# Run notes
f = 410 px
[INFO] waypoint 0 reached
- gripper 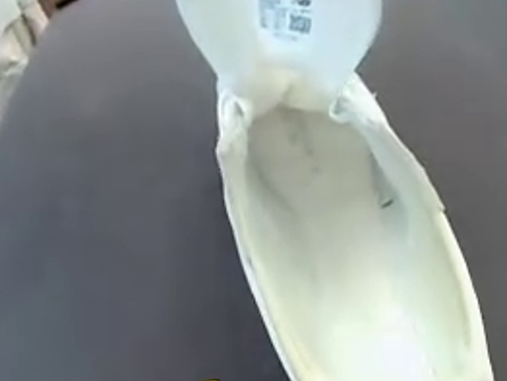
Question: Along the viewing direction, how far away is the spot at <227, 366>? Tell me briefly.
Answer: Somewhere near 218 mm.

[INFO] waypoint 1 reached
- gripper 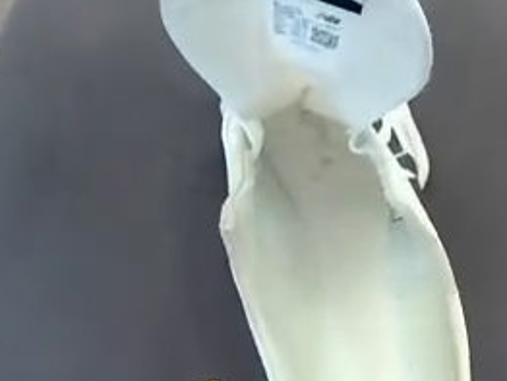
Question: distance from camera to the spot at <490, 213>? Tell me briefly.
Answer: That's 214 mm.

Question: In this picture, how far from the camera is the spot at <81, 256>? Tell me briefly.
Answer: I'd say 280 mm.

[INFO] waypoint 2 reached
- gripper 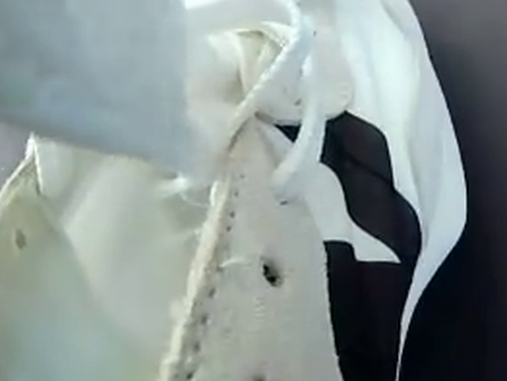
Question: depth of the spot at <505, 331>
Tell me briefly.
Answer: Roughly 122 mm.

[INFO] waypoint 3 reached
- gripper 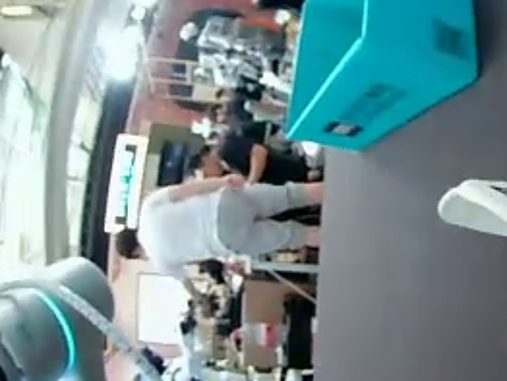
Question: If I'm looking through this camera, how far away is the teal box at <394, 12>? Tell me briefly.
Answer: It's roughly 384 mm from the lens.

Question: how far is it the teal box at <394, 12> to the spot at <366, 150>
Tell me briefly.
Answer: Roughly 351 mm in a straight line.

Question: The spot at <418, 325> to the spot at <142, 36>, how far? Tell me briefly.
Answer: That's roughly 6624 mm.

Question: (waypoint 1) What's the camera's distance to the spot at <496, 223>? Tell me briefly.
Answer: Looks like 211 mm.

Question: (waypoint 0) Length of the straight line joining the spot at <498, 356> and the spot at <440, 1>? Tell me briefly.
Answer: Looks like 354 mm.

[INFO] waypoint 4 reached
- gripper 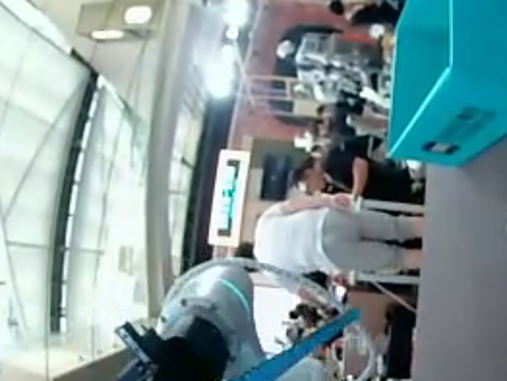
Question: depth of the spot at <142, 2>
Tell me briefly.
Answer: It's about 6176 mm away.

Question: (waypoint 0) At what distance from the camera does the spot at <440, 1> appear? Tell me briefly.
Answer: Looks like 363 mm.

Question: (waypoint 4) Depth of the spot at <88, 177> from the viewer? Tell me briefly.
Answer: It's roughly 6551 mm from the lens.

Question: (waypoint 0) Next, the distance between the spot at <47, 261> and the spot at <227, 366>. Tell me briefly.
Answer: Around 186 mm, point to point.

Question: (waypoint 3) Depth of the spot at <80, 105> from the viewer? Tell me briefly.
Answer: Looks like 6456 mm.

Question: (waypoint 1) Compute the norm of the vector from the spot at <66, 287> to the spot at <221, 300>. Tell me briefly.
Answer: Roughly 127 mm.

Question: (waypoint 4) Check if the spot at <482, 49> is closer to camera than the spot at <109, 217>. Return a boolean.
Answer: true

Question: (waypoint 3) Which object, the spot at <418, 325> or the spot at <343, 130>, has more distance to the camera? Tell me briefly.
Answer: The spot at <343, 130> is farther.

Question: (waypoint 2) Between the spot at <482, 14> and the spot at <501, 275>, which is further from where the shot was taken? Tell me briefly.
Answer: The spot at <482, 14>.

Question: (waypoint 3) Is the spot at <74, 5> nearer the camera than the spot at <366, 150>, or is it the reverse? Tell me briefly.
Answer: The spot at <366, 150> sits closer.

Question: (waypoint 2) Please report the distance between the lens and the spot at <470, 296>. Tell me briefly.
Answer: Its depth is about 132 mm.

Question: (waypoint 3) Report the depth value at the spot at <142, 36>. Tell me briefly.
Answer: The spot at <142, 36> sits about 6142 mm away.

